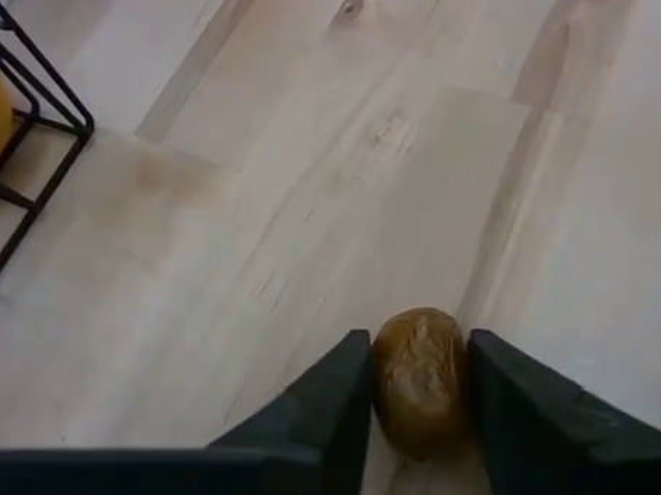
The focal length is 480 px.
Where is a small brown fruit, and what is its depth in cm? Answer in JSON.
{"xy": [420, 355], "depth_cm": 9.7}
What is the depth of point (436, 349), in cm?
9.8
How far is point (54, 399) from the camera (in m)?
0.125
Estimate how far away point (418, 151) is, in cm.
13.2
